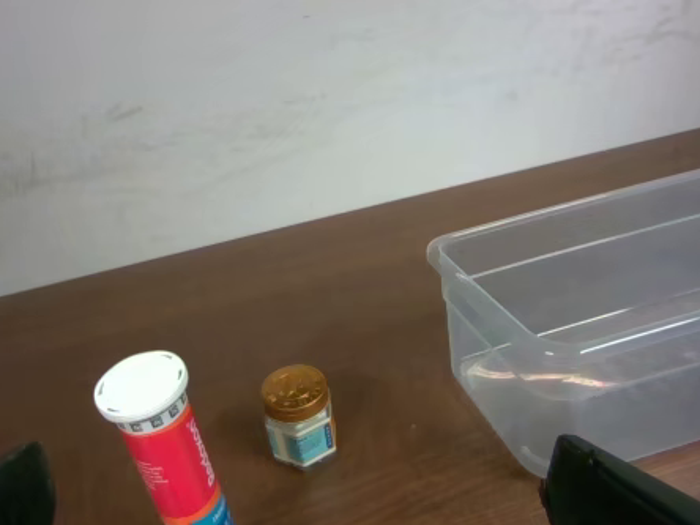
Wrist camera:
**Question:** From the camera's view, can you rule out the white cap near (142, 383) being to the right of the small amber jar near (294, 388)?
**Answer:** Yes.

**Question:** To stretch a string straight from the camera to one object, which needs the shorter string, the white cap near (142, 383) or the small amber jar near (294, 388)?
**Answer:** The white cap.

**Question:** When pixel columns are numbered from the left, which object has the smaller column index, the small amber jar near (294, 388) or the white cap near (142, 383)?
**Answer:** The white cap.

**Question:** With only the camera's flash as light, would the small amber jar near (294, 388) receive more flash light than the white cap near (142, 383)?
**Answer:** No.

